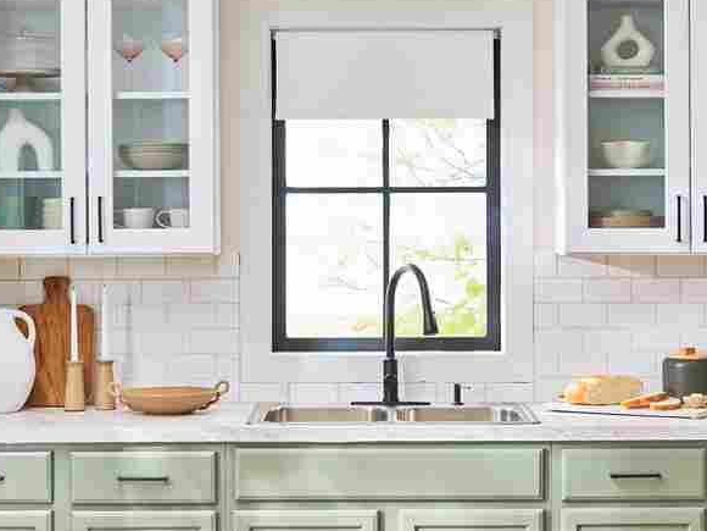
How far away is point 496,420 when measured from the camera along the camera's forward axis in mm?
4111

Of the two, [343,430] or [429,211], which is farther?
[429,211]

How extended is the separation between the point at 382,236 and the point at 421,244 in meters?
0.28

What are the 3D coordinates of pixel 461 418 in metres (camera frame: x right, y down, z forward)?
(0.35, 0.49, 4.14)

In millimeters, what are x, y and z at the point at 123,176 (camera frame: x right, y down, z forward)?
(-716, -277, 4004)

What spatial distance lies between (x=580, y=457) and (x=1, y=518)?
5.44 ft

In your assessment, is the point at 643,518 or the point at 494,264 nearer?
the point at 643,518

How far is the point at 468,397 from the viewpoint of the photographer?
14.0 ft

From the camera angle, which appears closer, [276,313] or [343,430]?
[343,430]

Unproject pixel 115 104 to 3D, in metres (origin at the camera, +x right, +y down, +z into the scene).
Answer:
(-0.74, -0.50, 4.00)

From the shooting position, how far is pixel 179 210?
4.02 m

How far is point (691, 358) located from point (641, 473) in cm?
58

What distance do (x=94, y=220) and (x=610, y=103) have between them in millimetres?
1655

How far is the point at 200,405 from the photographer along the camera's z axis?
12.9 feet

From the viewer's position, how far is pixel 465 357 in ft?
14.0

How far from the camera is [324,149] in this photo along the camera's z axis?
4523 mm

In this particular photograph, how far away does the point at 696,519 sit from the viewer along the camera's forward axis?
362cm

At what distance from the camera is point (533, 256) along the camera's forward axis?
14.0 feet

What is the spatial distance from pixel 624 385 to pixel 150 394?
1474 mm

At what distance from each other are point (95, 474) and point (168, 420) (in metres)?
0.27

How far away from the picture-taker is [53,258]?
4.28m
